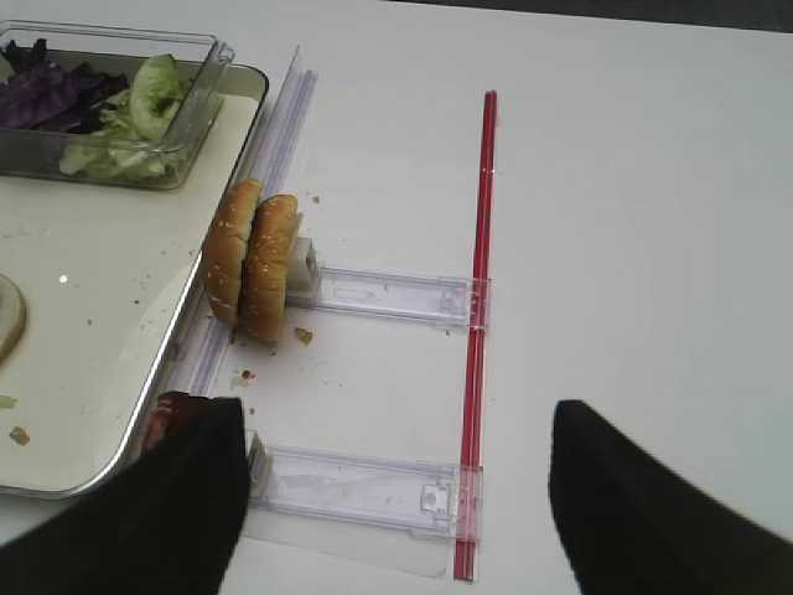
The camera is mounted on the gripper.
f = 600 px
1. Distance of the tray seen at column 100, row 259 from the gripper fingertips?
About 36.8cm.
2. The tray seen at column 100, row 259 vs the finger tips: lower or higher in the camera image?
Higher.
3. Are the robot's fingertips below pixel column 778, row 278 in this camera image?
Yes.
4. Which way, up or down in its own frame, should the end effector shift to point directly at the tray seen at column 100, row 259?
Down.
